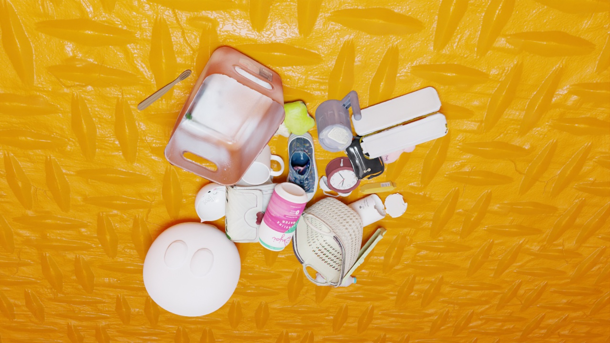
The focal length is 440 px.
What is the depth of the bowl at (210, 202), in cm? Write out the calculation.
Opposite edges: (210, 183), (210, 221)
Physical size ≈ 10.4 cm
Size in the image = 221 − 183 = 38 px
Depth = focal length × physical size / size in the image = 440 × 10.4 / 38 = 120.4 cm
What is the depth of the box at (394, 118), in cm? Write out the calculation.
Opposite edges: (355, 132), (441, 104)
Physical size ≈ 21.4 cm
Size in the image = √((441 − 355)² + (132 − 104)²) = 90 px
Depth = focal length × physical size / size in the image = 440 × 21.4 / 90 = 104.6 cm
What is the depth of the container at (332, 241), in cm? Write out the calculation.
Opposite edges: (327, 197), (327, 285)
Physical size ≈ 24.4 cm
Size in the image = 285 − 197 = 88 px
Depth = focal length × physical size / size in the image = 440 × 24.4 / 88 = 122.0 cm
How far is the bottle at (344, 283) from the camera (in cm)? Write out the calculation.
Opposite edges: (315, 278), (356, 282)
Physical size ≈ 14.0 cm
Size in the image = √((356 − 315)² + (282 − 278)²) = 41 px
Depth = focal length × physical size / size in the image = 440 × 14.0 / 41 = 150.2 cm
